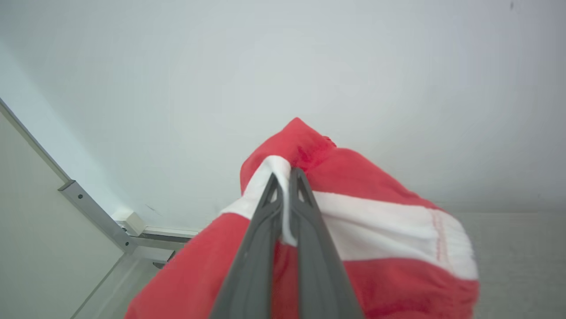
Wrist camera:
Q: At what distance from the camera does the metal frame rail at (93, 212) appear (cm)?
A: It's roughly 65.2 cm from the lens.
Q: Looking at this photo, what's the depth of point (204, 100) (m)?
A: It's 0.434 m away.
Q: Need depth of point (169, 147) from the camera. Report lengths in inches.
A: The depth is 20.7 in.
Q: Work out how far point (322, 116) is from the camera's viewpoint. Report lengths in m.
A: Approximately 0.399 m.
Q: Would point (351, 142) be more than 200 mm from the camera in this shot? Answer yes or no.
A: Yes
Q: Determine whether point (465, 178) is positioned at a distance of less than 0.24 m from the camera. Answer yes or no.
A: No
